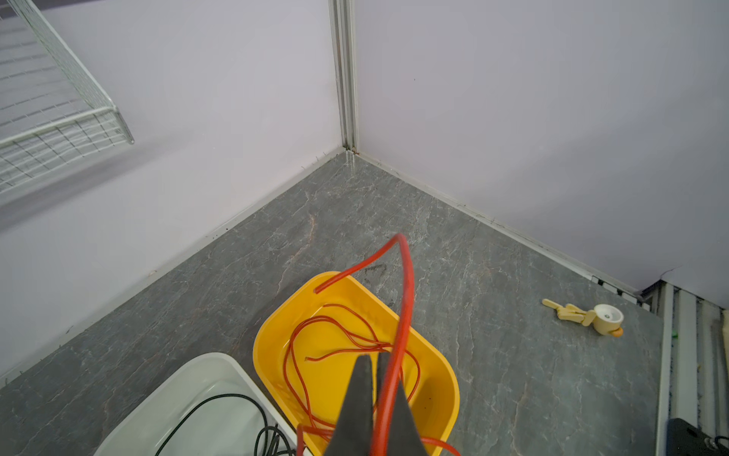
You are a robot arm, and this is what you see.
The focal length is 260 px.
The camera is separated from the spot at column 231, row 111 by 18.9 inches.
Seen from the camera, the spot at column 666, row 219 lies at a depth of 15.5 inches.
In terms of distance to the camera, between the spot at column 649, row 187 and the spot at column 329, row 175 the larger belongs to the spot at column 329, row 175.
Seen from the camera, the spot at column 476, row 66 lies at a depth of 17.5 inches.
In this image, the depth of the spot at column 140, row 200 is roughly 16.8 inches.
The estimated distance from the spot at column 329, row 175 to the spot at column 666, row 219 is 24.3 inches.
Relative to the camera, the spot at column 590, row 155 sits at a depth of 16.2 inches.
